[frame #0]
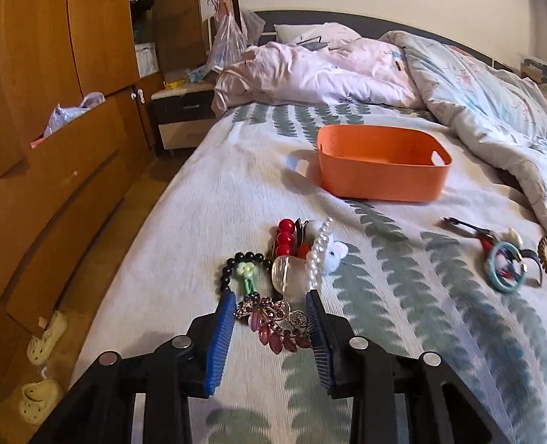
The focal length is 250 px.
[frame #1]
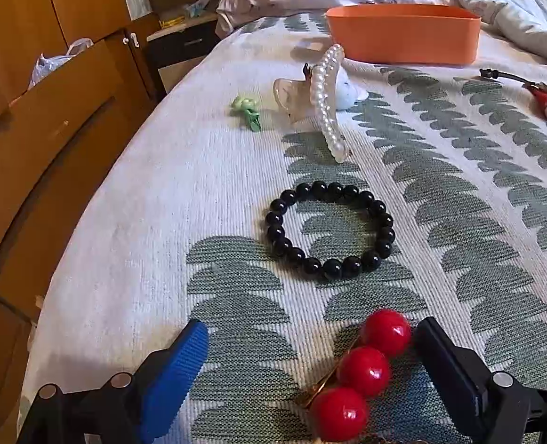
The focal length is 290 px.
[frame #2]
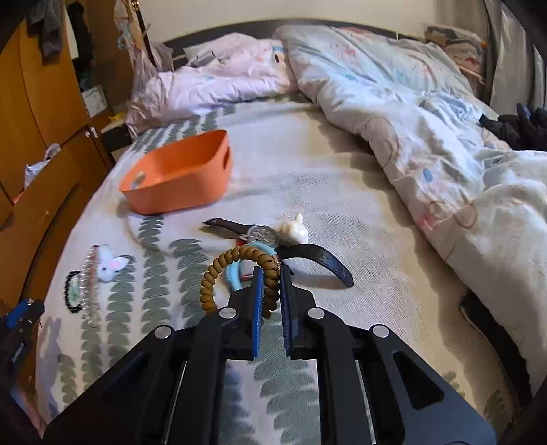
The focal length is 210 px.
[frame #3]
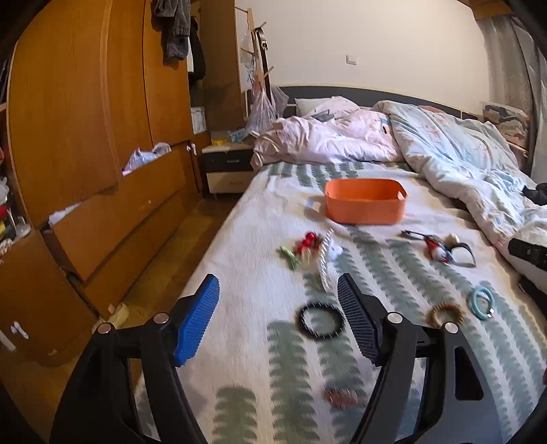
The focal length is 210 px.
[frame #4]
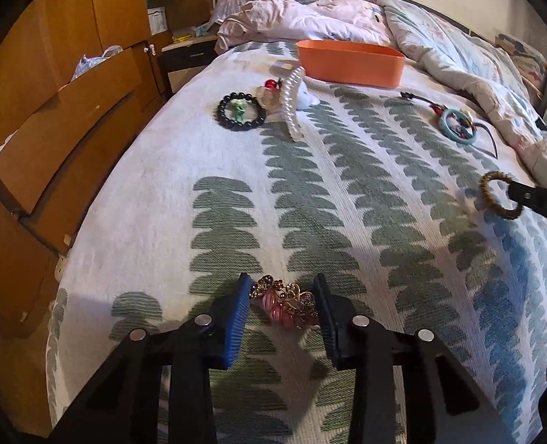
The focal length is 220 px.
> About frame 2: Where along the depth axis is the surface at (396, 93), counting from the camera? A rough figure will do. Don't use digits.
fifty-four centimetres
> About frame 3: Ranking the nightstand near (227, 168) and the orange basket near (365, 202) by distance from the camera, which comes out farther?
the nightstand
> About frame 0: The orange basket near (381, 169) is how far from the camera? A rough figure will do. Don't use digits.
twenty-nine centimetres
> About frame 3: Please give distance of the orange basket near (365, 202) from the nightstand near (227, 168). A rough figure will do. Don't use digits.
one hundred twenty-seven centimetres
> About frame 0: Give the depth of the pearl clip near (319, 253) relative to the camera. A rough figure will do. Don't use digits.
twenty-one centimetres
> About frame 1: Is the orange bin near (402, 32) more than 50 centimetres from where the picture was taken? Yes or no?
no
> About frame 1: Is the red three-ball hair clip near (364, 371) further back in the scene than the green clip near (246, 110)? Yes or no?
no
